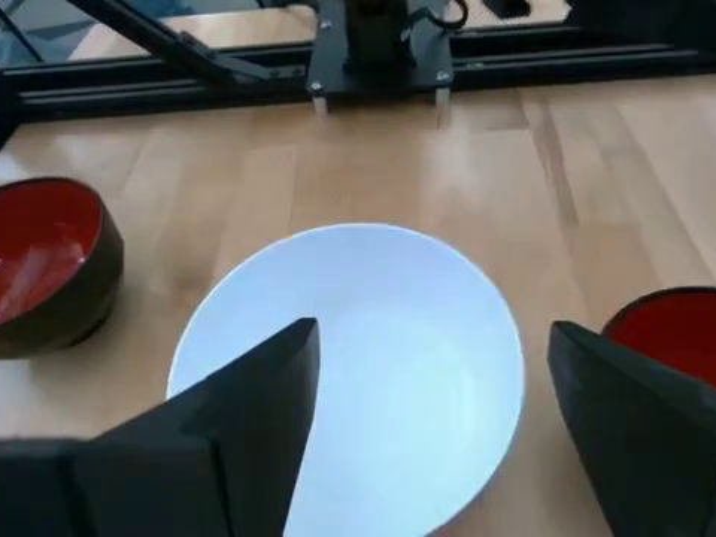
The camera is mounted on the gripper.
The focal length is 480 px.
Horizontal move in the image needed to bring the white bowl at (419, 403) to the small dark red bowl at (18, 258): left.
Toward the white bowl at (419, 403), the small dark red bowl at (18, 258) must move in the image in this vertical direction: down.
